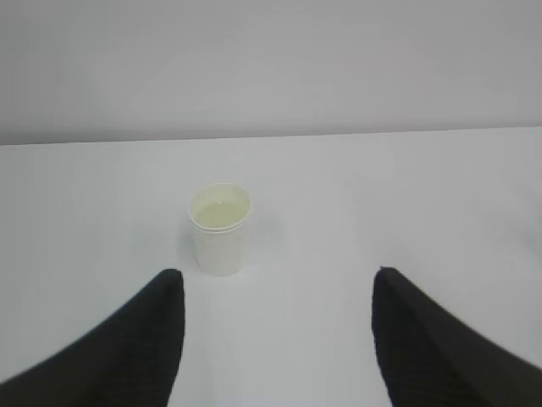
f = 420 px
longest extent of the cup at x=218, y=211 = 9.6 cm
